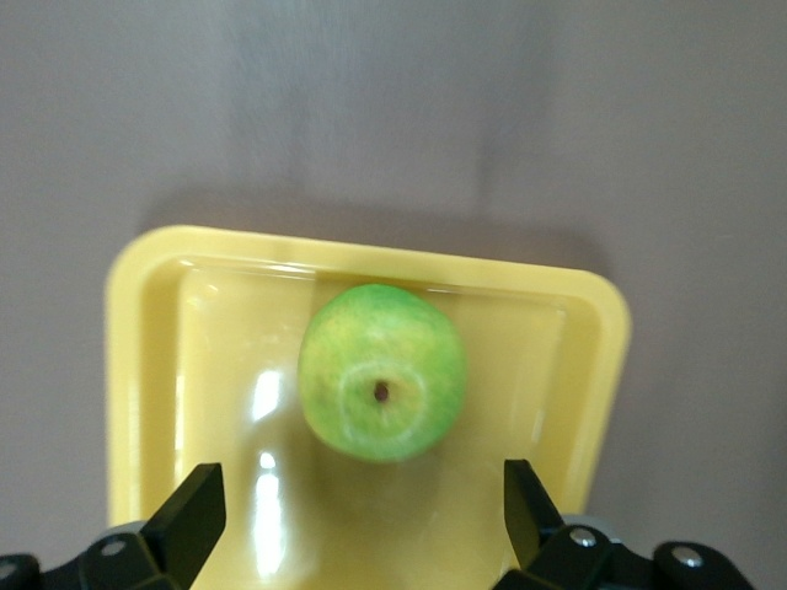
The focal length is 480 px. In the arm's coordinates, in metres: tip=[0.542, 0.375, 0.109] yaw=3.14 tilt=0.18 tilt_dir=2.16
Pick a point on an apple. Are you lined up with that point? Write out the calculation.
Apple: pixel (383, 389)
Going straight down, the gripper lands at: (359, 408)
Offset right in the picture ≈ 0.010 m
Offset up in the picture ≈ 0.008 m
Picture right, in the arm's axes = (cos(yaw), sin(yaw)) = (cos(3.14), sin(3.14)) = (-1.000, 0.002)
Picture up, in the arm's axes = (-sin(yaw), cos(yaw)) = (-0.002, -1.000)
Move = offset right × picture right + offset up × picture up = 0.010 × (-1.000, 0.002) + 0.008 × (-0.002, -1.000) = (-0.010, -0.008) m
Target = tip + move = (0.542, 0.375) + (-0.010, -0.008) = (0.532, 0.367) m
Length of the move = √((-0.010)² + (-0.008)²) = 0.013 m
Lined up (within 0.02 m)? 0.013 < 0.02, so yes
